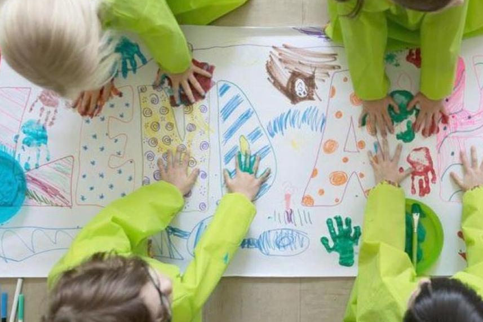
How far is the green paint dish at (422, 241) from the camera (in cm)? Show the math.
Endpoints: (419, 201), (419, 275)
Real span ≈ 13.4 cm
Span in pixels = 275 - 201 = 74 px
Focal length ≈ 590 px
Depth = focal length * real span / span in pixels = 590 * 13.4 / 74 = 106.8 cm
